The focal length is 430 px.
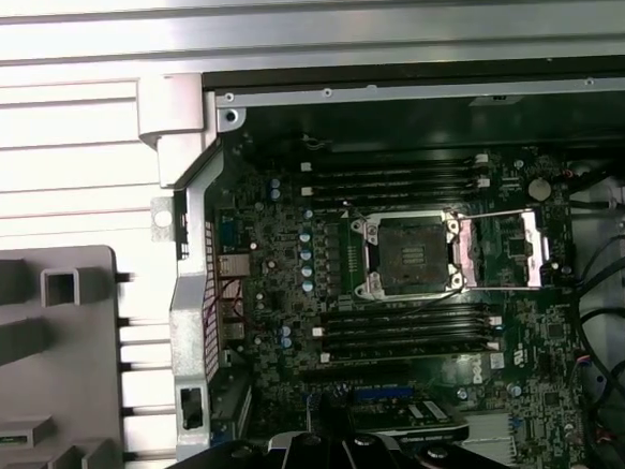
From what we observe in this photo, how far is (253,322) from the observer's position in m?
0.356

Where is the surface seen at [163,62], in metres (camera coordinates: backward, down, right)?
(-0.385, -0.156, -0.135)

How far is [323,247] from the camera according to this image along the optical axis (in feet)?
1.190

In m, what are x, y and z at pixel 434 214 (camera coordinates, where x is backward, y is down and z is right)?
(-0.368, -0.017, 0.105)

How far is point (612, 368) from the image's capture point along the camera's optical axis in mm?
383

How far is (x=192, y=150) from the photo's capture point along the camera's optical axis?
8.45 inches

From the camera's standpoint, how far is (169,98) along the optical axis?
0.213 meters

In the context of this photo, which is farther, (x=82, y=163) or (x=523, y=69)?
(x=82, y=163)

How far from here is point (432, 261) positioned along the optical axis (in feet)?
1.195

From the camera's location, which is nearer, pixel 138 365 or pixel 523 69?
pixel 523 69

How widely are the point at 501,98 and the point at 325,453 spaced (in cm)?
20.4

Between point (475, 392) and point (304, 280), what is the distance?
0.175 m

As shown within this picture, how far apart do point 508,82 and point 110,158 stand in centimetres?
32.3

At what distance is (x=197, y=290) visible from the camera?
0.709 ft

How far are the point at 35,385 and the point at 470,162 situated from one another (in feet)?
1.388

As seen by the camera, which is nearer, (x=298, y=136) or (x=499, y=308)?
(x=298, y=136)

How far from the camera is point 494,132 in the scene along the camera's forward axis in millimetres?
321
